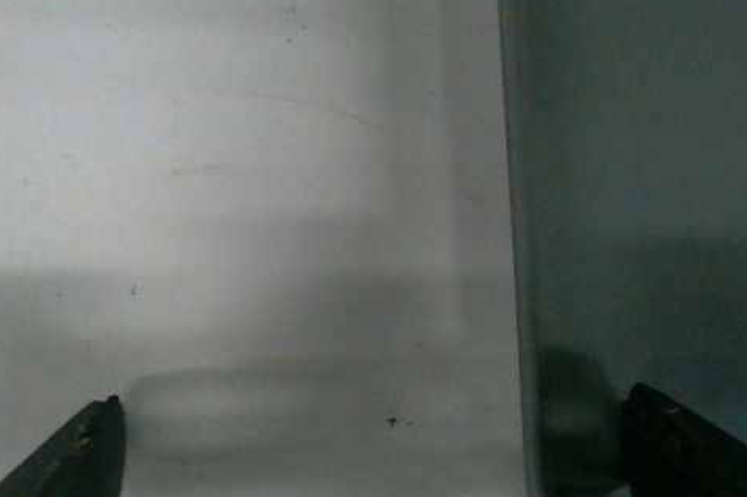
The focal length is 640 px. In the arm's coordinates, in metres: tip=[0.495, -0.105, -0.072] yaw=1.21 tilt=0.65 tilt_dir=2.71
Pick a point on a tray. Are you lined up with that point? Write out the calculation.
Tray: pixel (660, 171)
Spot straight below the gripper: (359, 418)
Offset right in the picture ≈ 0.054 m
Offset up in the picture ≈ 0.041 m
Picture right, in the arm's axes = (cos(yaw), sin(yaw)) = (cos(1.21), sin(1.21)) = (0.353, 0.936)
Picture up, in the arm's axes = (-sin(yaw), cos(yaw)) = (-0.936, 0.353)
Move = offset right × picture right + offset up × picture up = 0.054 × (0.353, 0.936) + 0.041 × (-0.936, 0.353) = (-0.019, 0.065) m
Target = tip + move = (0.495, -0.105) + (-0.019, 0.065) = (0.476, -0.040) m
Length of the move = √((-0.019)² + 0.065²) = 0.068 m
Lined up (within 0.02 m)? 0.068 ≥ 0.02, so no
